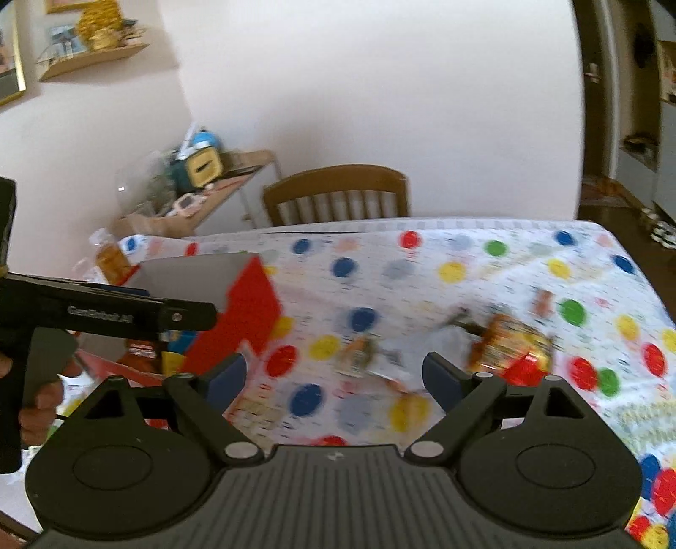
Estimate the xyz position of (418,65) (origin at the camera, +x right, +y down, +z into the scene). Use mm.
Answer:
(291, -752, 883)

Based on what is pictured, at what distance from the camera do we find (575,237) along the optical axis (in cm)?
43.9

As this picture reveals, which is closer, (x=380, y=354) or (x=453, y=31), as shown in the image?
(x=380, y=354)

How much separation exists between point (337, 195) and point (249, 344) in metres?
0.678

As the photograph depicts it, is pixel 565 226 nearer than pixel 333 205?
Yes

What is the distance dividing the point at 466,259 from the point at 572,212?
1011 millimetres

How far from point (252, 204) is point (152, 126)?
0.537 metres

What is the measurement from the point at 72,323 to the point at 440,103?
1.177m

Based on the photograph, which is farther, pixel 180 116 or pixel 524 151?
pixel 180 116

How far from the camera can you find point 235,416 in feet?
1.101

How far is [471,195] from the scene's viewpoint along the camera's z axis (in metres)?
1.140

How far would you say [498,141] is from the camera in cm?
97.4

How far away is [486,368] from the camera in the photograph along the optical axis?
0.831 ft

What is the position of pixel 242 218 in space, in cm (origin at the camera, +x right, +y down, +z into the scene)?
(-31.1, -21.8, 102.7)

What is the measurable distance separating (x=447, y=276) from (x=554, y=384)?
15.42 inches

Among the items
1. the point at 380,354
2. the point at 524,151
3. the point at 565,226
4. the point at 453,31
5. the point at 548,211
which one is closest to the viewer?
the point at 380,354

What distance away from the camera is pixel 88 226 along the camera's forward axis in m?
0.755

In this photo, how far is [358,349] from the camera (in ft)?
1.118

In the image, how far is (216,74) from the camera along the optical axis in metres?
1.038

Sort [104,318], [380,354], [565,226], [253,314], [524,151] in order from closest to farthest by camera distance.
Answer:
[104,318]
[380,354]
[253,314]
[565,226]
[524,151]

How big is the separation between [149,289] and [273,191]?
1.691 feet

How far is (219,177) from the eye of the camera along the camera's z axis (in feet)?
3.787

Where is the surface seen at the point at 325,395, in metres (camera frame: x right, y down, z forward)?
(-0.011, 0.126, 0.338)
